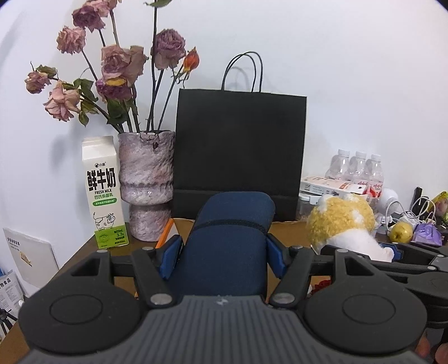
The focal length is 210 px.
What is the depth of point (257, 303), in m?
0.06
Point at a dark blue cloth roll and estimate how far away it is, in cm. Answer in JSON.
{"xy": [228, 241], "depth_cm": 12.7}
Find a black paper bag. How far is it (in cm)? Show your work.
Location: (240, 151)
Edge pixels: (175, 132), (303, 140)
Span in the image = √((303 - 175)² + (140 - 132)²) = 128 px
Real span ≈ 24.5 cm
Distance from the camera = focal length · real span / span in the image = 210 · 24.5 / 128 = 40.2 cm
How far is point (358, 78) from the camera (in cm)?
43.8
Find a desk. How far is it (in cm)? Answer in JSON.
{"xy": [81, 252], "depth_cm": 35.9}
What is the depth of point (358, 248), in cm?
14.5
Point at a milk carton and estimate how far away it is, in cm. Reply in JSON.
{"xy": [104, 193], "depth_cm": 36.3}
